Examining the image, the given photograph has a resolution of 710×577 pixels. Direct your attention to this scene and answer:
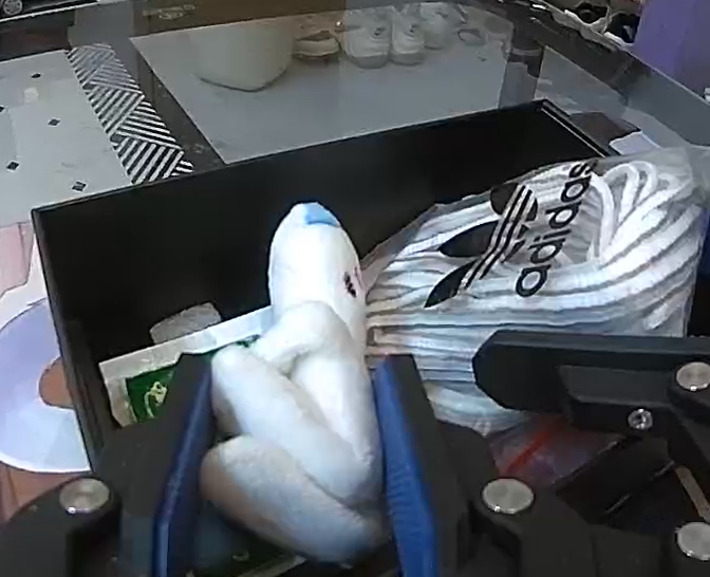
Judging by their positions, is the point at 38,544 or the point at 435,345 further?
the point at 435,345

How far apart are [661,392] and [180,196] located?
130mm

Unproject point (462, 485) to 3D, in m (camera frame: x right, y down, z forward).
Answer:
(0.016, 0.028, 0.089)

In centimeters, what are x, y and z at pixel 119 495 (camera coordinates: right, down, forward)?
(-3.2, 2.9, 8.2)

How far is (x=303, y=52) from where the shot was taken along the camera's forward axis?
0.44m

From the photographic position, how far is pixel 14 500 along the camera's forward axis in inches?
6.61

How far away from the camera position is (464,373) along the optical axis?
0.15 m

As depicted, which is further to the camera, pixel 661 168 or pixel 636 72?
pixel 636 72

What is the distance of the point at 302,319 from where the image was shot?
0.437ft

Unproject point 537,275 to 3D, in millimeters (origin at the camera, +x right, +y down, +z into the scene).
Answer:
(43, -2, 149)

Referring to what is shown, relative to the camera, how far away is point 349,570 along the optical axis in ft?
0.37

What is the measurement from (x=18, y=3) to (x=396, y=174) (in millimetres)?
1767

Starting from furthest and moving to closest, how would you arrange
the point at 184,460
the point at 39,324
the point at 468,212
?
the point at 39,324 → the point at 468,212 → the point at 184,460

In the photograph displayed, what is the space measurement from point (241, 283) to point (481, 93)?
264mm

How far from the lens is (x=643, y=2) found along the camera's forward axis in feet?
4.19

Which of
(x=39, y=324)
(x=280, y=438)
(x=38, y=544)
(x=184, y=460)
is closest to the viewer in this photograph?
(x=38, y=544)

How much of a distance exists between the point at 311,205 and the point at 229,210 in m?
0.03

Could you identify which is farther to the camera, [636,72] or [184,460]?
[636,72]

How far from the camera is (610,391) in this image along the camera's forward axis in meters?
0.12

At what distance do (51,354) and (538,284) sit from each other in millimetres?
163

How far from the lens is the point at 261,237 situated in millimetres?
195

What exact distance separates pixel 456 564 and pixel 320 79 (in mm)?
374

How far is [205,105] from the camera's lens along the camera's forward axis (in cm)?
37.2
